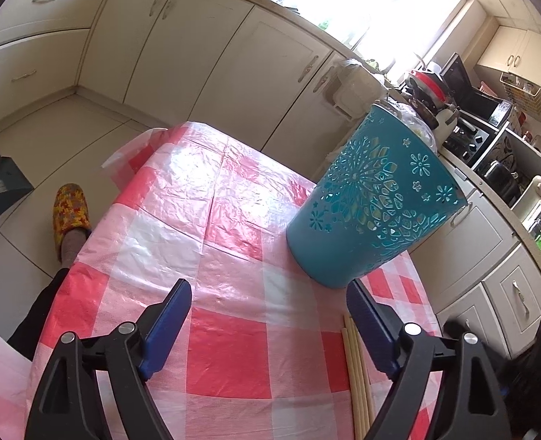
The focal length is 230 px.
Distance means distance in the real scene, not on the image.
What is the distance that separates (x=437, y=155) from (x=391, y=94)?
45.1 centimetres

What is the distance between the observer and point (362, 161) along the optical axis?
172 millimetres

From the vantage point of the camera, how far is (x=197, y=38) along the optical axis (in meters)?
0.687

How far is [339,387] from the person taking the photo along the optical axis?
14.6 centimetres

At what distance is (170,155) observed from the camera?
22.2 cm

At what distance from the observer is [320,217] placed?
0.207 m

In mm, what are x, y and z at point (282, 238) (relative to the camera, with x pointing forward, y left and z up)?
(240, -12, -20)

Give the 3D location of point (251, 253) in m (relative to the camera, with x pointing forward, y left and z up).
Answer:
(0.200, 0.017, -0.029)

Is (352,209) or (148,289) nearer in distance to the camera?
(148,289)

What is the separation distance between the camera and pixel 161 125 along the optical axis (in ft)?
3.104

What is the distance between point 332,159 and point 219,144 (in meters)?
0.648

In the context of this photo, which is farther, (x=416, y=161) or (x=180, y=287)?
(x=416, y=161)

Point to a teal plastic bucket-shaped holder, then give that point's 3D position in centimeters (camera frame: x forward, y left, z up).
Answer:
(371, 209), at (16.9, -8.0, 0.8)

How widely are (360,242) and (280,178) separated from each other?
17.7 centimetres

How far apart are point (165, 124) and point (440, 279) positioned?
4.600 feet

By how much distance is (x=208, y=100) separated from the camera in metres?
0.875

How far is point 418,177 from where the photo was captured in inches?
5.49

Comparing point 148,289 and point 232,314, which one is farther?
point 232,314
